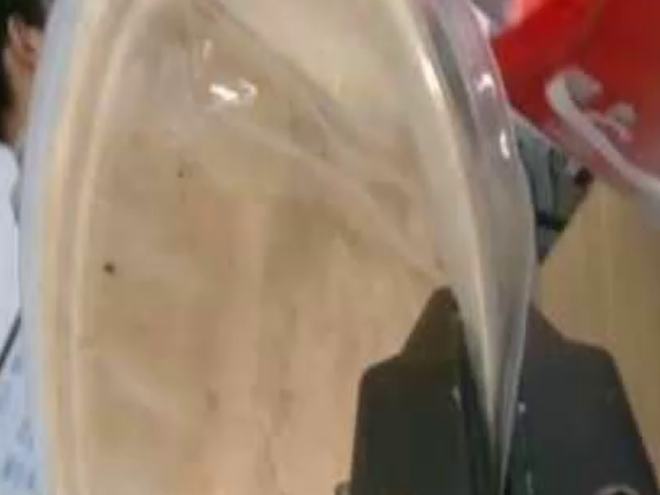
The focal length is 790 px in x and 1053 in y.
Query: Pixel <502, 332> or pixel <625, 89>, which one's closer?
Result: pixel <502, 332>
Query: Estimate how far from the lens pixel <460, 178> is. Answer in metres.
Result: approx. 0.120 meters
Query: Measure how far pixel <460, 178> and pixel <2, 99> are from each other. Answer in metres.
Result: approx. 1.342 meters
Query: Hey, which is nearer the camera, pixel <2, 99> or pixel <647, 288>?
Result: pixel <647, 288>
Query: I'd like the distance from the camera to pixel <634, 86>. Answer in metres.
Result: approx. 0.444 meters
Query: need distance pixel <502, 332> to pixel <625, 89>
Answer in metres.
Result: approx. 0.369 meters
Query: Tell me the distance between pixel <647, 288> and pixel <634, 86>. Answer in metres.
Result: approx. 0.339 meters
